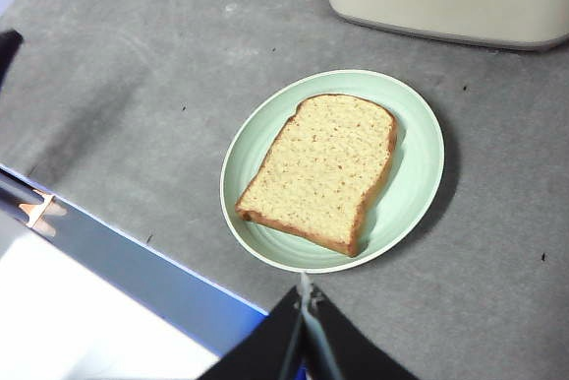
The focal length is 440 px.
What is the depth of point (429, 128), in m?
0.367
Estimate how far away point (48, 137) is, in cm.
55.7
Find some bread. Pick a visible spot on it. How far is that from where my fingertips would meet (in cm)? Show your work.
Where the fingertips would meet: pixel (305, 296), depth ~ 13.4 cm
Bread: pixel (322, 168), depth ~ 38.2 cm
Ahead = object depth - fingertip depth = 38.2 - 13.4 = 24.8 cm
Right of the fingertips ~ 1.5 cm
Down from the fingertips ~ -6.3 cm
Total distance = sqrt(ahead**2 + right**2 + down**2) = sqrt(24.8**2 + 1.5**2 + (-6.3)**2) = 25.6 cm
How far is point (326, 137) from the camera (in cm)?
39.5
